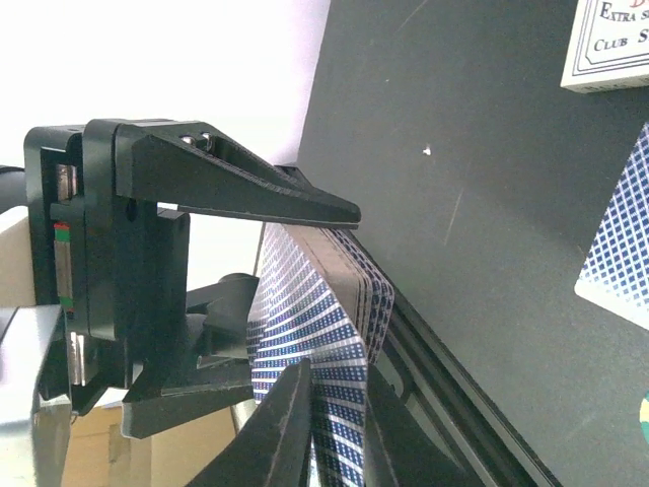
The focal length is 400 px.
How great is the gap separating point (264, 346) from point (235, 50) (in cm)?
46.8

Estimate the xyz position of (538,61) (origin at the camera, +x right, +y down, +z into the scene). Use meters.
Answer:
(0.119, -0.100, 0.214)

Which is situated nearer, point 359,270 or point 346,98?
point 359,270

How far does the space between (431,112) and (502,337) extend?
0.547 ft

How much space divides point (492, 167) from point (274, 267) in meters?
0.17

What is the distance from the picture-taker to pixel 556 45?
205 mm

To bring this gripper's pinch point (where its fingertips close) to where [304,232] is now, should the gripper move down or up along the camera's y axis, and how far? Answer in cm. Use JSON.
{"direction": "up", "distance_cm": 3.7}

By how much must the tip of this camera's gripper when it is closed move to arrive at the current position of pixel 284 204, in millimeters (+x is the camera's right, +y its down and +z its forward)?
(-14, -46, 29)

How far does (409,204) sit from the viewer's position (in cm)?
31.8

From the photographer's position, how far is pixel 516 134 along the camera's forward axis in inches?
8.94

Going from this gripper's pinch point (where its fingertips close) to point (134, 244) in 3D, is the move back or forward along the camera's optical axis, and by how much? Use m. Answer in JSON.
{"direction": "forward", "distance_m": 0.032}

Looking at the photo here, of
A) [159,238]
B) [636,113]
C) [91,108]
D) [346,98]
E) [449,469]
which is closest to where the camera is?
[449,469]

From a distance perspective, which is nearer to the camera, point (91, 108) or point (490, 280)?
point (490, 280)

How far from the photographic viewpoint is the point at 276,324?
131 millimetres

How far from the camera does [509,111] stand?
23.2 centimetres

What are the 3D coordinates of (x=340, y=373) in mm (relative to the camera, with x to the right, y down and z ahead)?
(4, 28, 87)

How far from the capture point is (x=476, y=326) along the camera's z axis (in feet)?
0.83

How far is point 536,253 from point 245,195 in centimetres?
17.1

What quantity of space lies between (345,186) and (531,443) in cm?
27.8

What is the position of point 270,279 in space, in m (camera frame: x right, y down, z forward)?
(-0.018, 0.013, 0.145)

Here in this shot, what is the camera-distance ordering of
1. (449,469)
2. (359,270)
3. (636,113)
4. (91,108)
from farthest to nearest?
1. (91,108)
2. (636,113)
3. (359,270)
4. (449,469)

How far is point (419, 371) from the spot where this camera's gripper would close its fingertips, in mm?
231

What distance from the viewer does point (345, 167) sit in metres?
0.42

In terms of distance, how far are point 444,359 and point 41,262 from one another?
0.25 m

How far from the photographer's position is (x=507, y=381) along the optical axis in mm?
232

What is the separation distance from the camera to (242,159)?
14.9 centimetres
